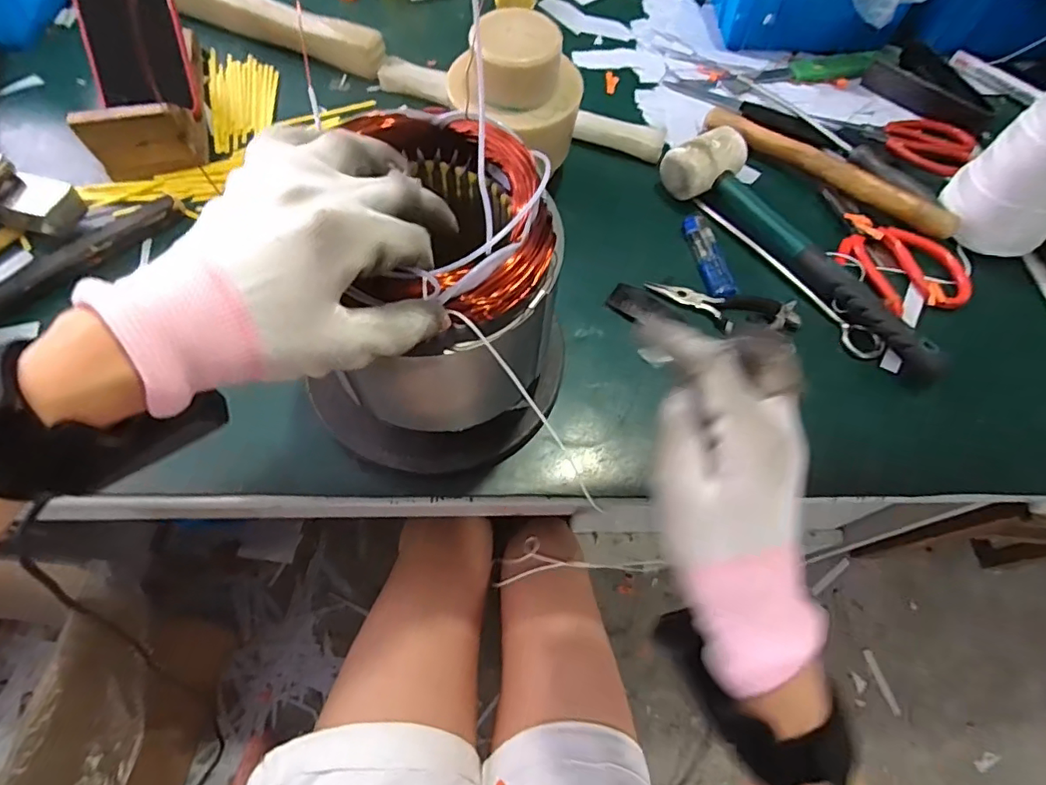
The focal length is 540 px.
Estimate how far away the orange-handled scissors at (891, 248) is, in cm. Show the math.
Opposite edges: (823, 196), (969, 269)
Physical size across the line of sight: about 14.4 cm
Apparent size = sqrt((969 - 823)^2 + (269 - 196)^2) = 163 px
Depth = focal length * physical size / apparent size = 540 * 14.4 / 163 = 47.7 cm
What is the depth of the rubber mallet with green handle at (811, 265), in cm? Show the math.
Opposite edges: (685, 141), (928, 384)
Physical size across the line of sight: about 29.3 cm
Apparent size = sqrt((928 - 685)^2 + (384 - 141)^2) = 344 px
Depth = focal length * physical size / apparent size = 540 * 29.3 / 344 = 46.0 cm
